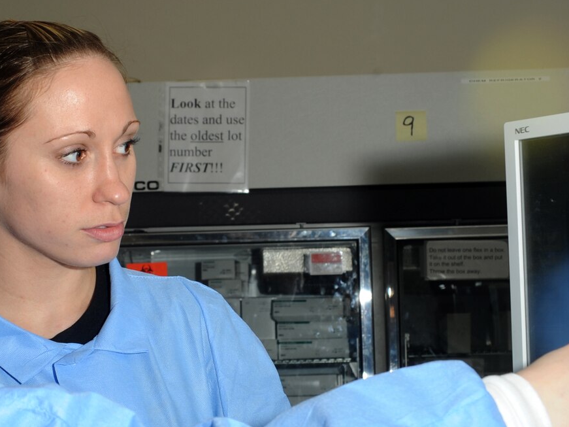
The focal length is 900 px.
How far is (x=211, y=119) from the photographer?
328 cm

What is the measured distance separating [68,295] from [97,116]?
310mm

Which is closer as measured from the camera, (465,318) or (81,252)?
(81,252)

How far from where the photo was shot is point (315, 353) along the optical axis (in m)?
3.25

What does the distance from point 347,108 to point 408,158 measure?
0.92ft

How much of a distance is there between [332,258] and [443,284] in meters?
0.46

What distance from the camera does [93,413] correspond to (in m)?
0.76

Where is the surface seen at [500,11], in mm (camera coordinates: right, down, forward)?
(821, -770, 3547)

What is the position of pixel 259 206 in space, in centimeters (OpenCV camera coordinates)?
(-9, -2, 325)

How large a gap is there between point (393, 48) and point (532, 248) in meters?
2.38

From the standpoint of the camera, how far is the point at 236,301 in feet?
10.8

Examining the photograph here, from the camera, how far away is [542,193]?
125 cm

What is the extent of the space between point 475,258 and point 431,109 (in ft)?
1.80

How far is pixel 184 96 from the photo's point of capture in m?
3.30

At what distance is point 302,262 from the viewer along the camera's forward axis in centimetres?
320

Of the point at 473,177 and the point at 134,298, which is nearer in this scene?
the point at 134,298

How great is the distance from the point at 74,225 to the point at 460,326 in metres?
2.25

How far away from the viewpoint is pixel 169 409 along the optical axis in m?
1.42

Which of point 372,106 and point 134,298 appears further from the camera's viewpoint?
point 372,106

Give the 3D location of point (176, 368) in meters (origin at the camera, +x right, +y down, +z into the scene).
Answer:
(-0.18, 0.26, 1.47)

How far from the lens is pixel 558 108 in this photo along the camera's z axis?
11.0ft
